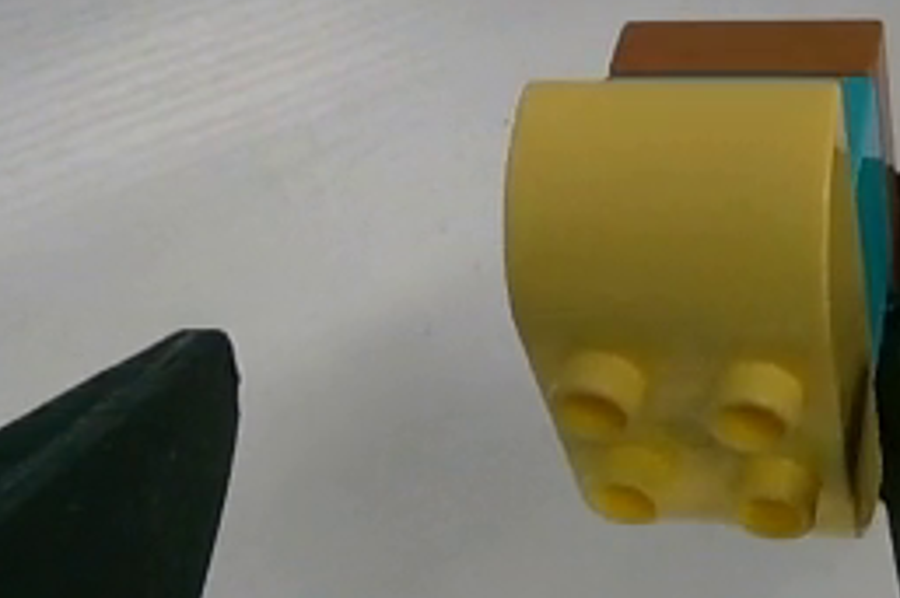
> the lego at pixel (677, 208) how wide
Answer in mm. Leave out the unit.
35
